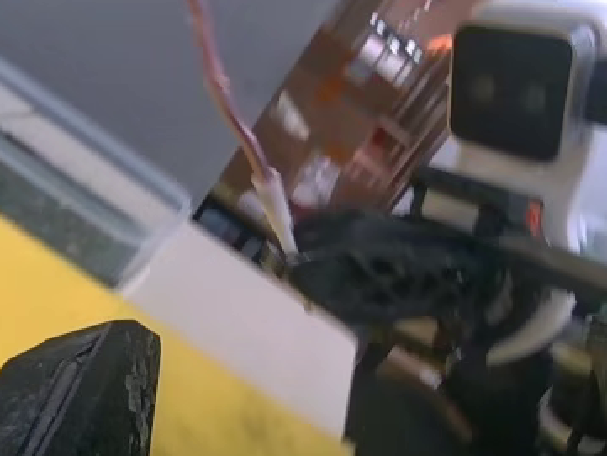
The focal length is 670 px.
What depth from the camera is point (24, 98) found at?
1.716 ft

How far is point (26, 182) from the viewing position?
41.1cm

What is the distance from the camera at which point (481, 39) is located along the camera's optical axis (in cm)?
20.9

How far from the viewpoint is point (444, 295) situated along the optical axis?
0.650 ft

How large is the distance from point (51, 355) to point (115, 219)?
366 millimetres

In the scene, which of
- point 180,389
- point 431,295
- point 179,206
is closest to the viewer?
point 431,295

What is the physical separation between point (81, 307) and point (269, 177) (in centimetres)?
23.7

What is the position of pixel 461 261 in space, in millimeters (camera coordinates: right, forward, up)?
(47, 198, -10)

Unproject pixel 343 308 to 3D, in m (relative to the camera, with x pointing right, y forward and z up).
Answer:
(0.011, 0.172, -0.021)

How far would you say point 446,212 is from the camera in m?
0.222

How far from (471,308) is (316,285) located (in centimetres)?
6.6

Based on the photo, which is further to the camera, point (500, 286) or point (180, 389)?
point (180, 389)

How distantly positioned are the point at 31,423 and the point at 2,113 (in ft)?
1.562

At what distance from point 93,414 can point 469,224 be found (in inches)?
6.56

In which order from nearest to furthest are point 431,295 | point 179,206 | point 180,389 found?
point 431,295, point 180,389, point 179,206

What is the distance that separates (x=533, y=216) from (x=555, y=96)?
0.039 m

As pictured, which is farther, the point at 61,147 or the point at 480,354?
the point at 61,147

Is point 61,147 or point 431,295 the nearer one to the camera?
point 431,295

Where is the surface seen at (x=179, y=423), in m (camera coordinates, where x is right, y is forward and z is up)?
(-0.063, 0.331, -0.099)

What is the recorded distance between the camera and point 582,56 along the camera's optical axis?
0.649 feet

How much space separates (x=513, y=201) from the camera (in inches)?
8.52

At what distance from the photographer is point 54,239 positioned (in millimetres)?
412

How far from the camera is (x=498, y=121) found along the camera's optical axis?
0.708ft
